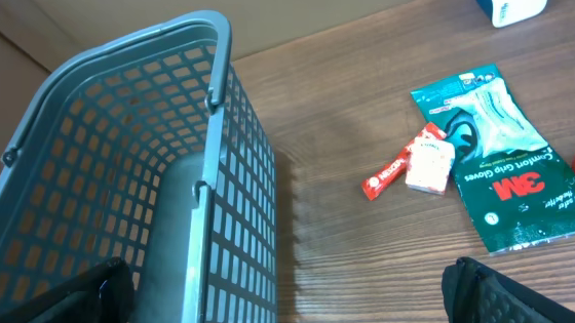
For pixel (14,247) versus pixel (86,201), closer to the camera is pixel (14,247).
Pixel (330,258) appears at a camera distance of 19.4 in.
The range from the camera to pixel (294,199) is 22.1 in.
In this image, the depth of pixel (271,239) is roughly 18.9 in.
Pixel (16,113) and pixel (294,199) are 20.0 in apart.
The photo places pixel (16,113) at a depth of 23.0 in.
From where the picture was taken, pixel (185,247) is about 22.4 in away.
